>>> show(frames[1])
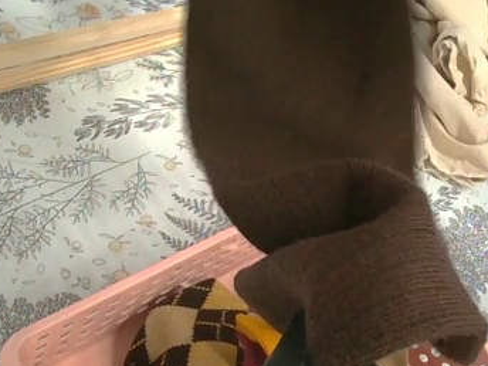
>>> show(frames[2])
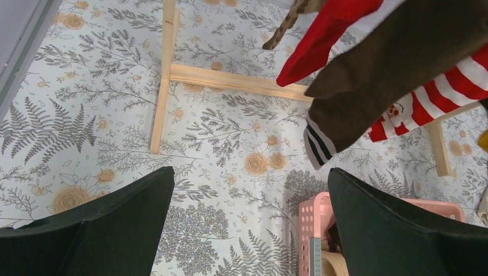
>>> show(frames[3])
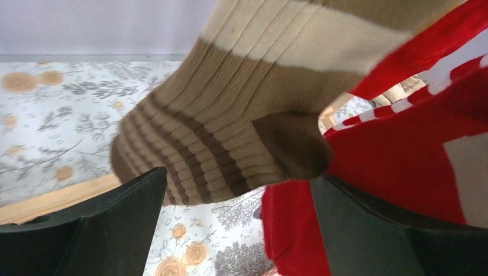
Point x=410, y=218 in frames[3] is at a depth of 2.9 inches.
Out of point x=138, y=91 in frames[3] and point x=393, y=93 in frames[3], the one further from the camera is point x=393, y=93 in frames[3].
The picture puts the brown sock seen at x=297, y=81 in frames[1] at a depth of 5.8 inches.
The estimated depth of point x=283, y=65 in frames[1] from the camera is 5.8 inches.
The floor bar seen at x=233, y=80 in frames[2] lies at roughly 18.5 inches from the camera.
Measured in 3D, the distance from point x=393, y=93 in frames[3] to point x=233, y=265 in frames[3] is 24.1 inches.
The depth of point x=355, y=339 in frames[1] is 4.0 inches.
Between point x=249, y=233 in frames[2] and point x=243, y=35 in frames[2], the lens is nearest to point x=249, y=233 in frames[2].
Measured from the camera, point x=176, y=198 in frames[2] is 16.7 inches away.
